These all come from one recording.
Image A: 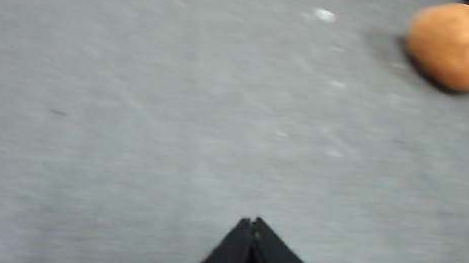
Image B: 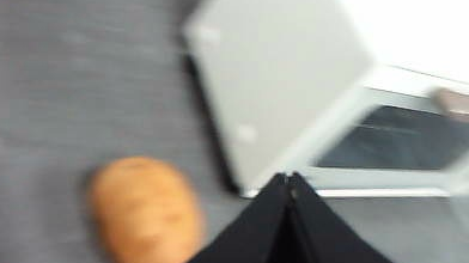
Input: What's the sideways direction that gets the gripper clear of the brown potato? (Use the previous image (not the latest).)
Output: left
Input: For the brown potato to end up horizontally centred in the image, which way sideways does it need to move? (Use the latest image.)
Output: right
